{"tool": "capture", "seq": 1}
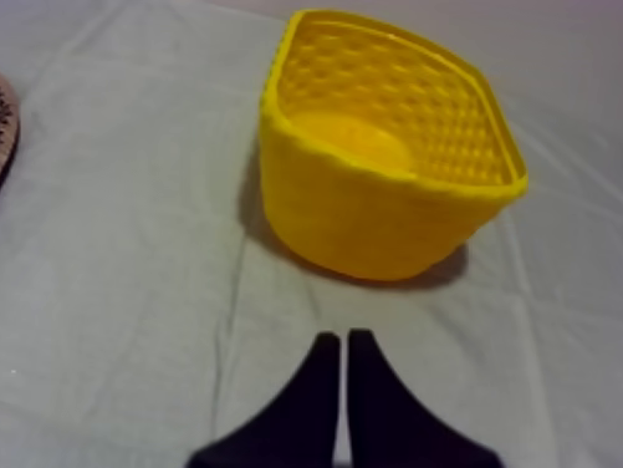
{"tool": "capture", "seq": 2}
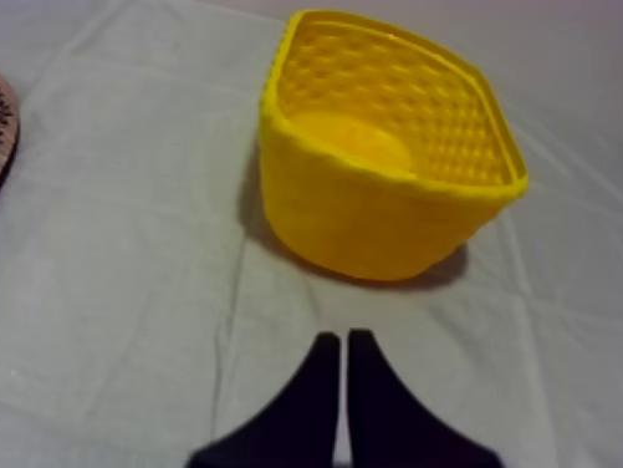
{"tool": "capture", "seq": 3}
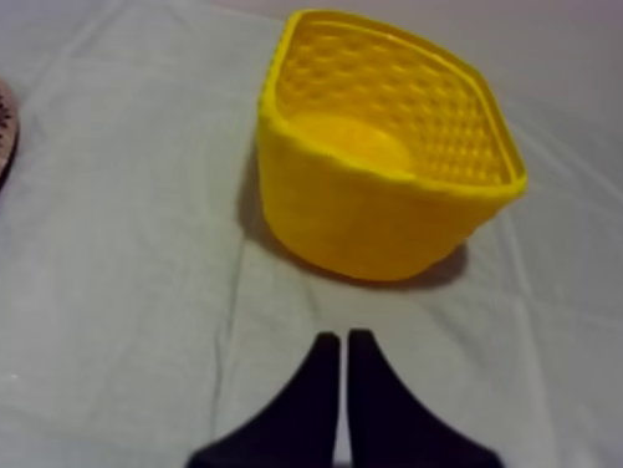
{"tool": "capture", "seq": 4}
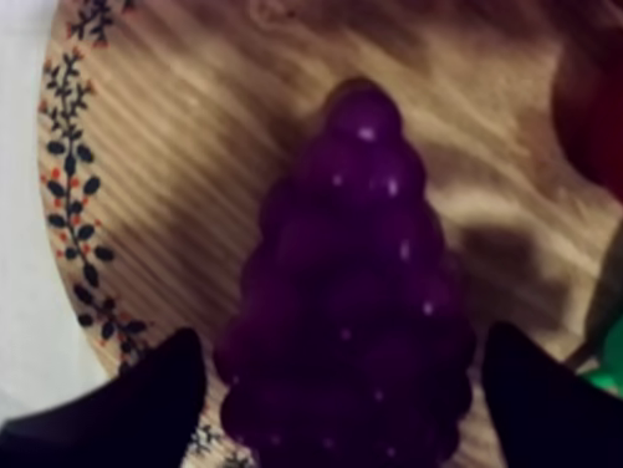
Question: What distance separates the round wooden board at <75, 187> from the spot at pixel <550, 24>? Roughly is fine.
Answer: Roughly 151 millimetres in a straight line.

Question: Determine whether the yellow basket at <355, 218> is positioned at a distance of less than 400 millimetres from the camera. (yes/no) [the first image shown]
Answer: Yes

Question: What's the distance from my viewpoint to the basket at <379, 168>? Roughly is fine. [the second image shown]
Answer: Maybe 238 millimetres.

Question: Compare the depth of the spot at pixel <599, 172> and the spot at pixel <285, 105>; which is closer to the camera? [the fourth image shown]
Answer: The spot at pixel <599, 172> is nearer.

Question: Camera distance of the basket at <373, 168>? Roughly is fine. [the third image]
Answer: Roughly 237 millimetres from the viewpoint.

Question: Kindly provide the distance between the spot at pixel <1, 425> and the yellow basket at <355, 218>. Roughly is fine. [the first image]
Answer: I get 225 millimetres.

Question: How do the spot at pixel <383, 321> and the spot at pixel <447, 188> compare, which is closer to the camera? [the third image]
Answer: The closer one is the spot at pixel <447, 188>.

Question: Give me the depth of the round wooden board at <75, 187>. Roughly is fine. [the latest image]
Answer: About 148 millimetres.

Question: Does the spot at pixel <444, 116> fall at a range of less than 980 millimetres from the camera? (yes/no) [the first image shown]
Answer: Yes

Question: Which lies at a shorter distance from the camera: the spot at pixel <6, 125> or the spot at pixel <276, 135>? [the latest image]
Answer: It's the spot at pixel <276, 135>.

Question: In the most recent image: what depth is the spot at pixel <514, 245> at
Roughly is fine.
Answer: Somewhere near 128 millimetres.

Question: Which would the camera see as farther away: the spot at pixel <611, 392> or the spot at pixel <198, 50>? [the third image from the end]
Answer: The spot at pixel <198, 50> sits farther back.

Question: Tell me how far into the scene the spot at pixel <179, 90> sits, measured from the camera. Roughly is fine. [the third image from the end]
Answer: I'd estimate 416 millimetres.

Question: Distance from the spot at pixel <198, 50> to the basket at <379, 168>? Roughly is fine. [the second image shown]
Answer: About 320 millimetres, straight-line.

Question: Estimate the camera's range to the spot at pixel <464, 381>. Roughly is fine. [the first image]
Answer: Around 290 millimetres.

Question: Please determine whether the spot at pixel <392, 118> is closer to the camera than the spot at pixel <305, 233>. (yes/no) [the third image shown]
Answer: No

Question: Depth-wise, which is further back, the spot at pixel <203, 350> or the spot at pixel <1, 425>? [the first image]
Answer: the spot at pixel <203, 350>

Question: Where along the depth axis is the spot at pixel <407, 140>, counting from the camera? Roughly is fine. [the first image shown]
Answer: Approximately 432 millimetres.

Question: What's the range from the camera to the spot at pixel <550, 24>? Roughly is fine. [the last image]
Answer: The depth is 105 millimetres.

